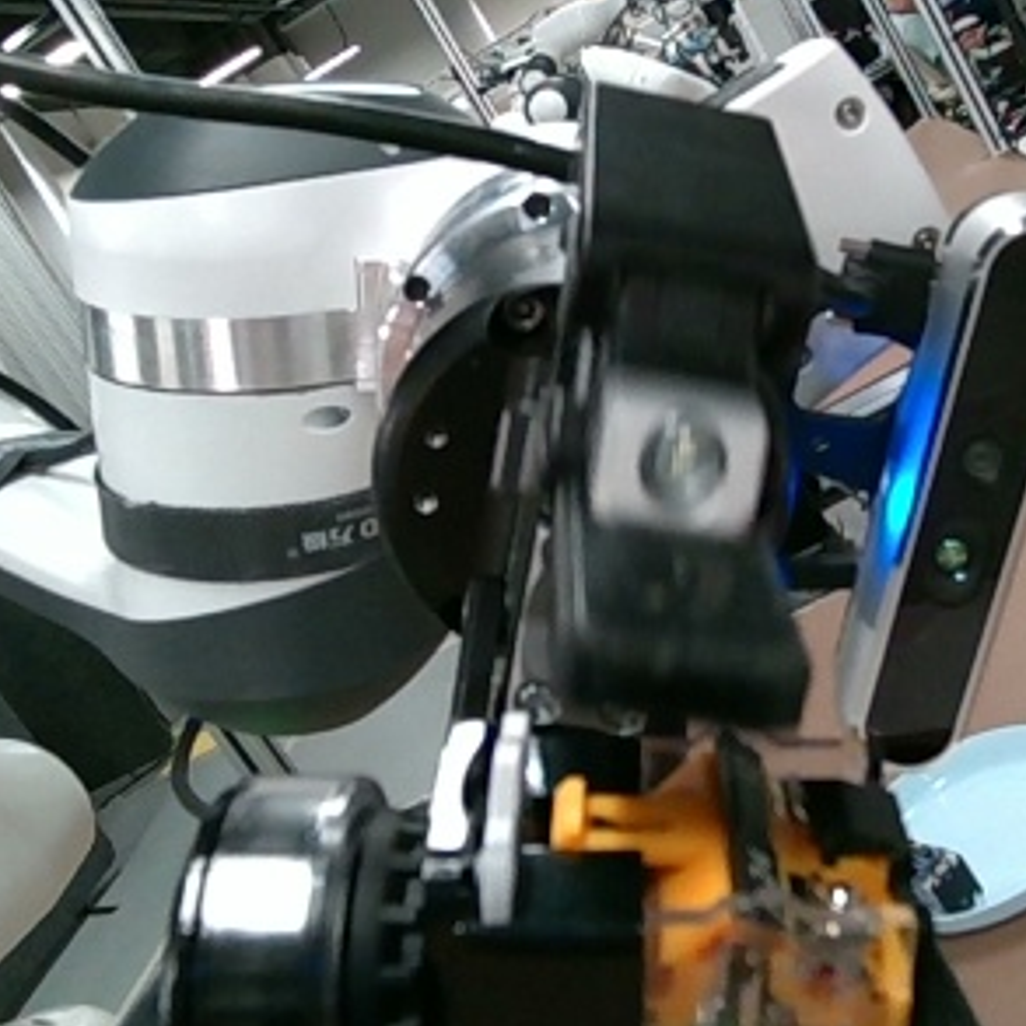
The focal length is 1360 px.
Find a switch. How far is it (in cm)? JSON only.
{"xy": [751, 1017], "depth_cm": 11.6}
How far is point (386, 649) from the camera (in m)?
0.340
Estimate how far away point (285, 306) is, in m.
0.302
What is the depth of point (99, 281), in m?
0.311
